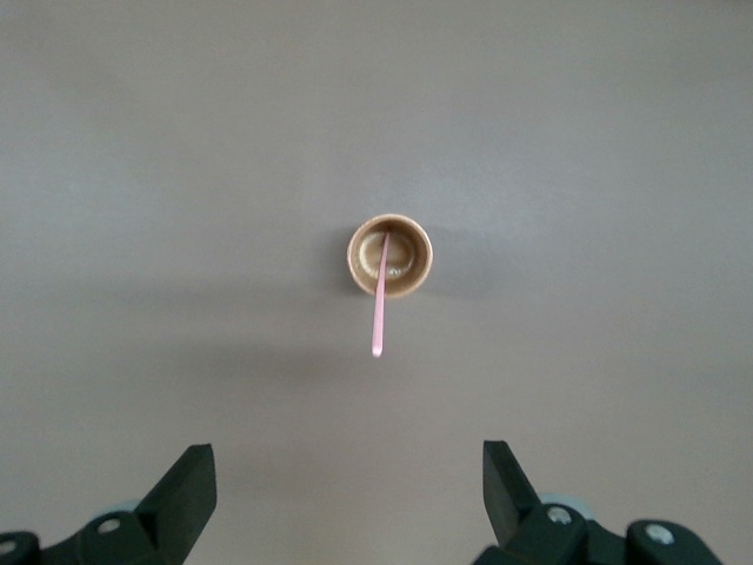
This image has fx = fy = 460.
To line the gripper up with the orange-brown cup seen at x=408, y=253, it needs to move 5.0 cm to the right.
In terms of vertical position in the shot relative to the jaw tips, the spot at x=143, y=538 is further down.
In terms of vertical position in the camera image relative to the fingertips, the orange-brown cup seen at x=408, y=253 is further up.
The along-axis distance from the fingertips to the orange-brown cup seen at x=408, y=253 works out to 39.3 cm.
